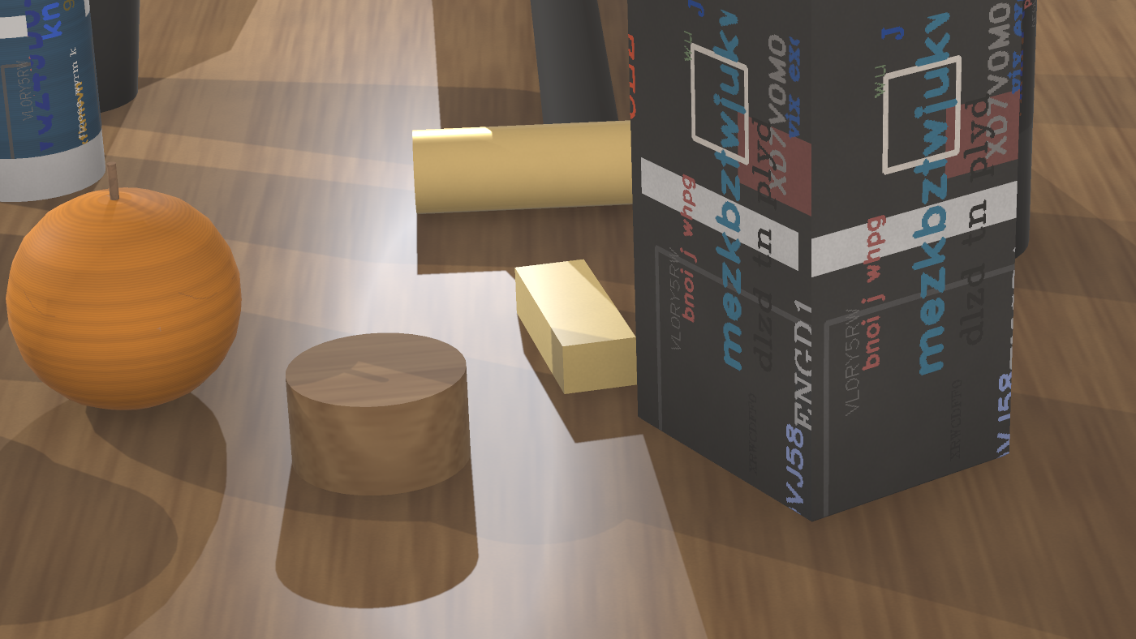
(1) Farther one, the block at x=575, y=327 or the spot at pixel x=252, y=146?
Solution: the spot at pixel x=252, y=146
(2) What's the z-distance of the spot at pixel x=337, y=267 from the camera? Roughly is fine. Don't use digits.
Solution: eight hundred ninety-seven millimetres
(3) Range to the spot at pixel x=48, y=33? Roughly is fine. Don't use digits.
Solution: nine hundred forty-one millimetres
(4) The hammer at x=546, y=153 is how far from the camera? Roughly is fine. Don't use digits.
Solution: nine hundred twenty-two millimetres
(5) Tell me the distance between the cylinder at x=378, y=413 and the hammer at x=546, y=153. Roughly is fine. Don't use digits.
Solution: one hundred ninety-nine millimetres
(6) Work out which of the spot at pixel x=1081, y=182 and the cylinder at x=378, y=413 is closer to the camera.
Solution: the cylinder at x=378, y=413
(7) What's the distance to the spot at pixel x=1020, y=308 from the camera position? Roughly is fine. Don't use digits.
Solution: eight hundred fifty millimetres
